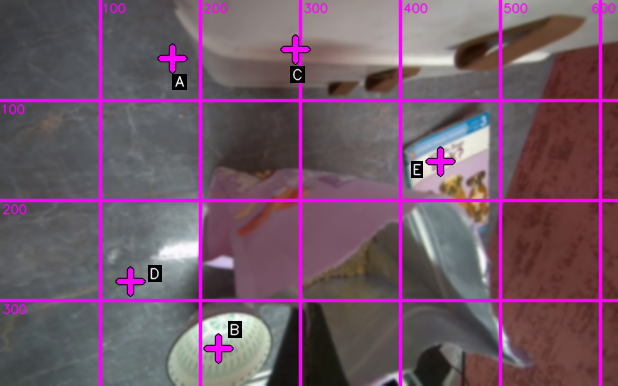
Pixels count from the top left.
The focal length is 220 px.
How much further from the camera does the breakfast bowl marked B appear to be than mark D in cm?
4.4 centimeters
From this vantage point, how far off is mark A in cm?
21.4 centimeters
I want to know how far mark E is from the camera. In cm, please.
35.8 centimeters
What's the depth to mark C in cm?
10.1 centimeters
